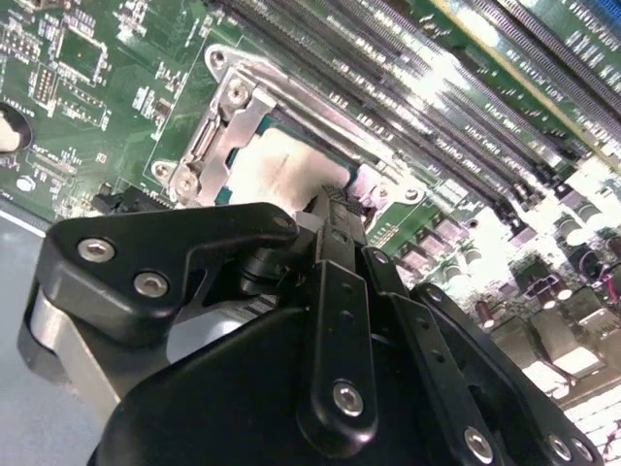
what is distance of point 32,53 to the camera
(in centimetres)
About 14.7 cm
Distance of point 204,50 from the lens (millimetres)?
About 140 mm
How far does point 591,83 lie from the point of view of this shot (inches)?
About 4.9 in
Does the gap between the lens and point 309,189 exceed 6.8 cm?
Yes
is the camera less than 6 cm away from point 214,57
No
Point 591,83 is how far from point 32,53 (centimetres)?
About 20.2 cm
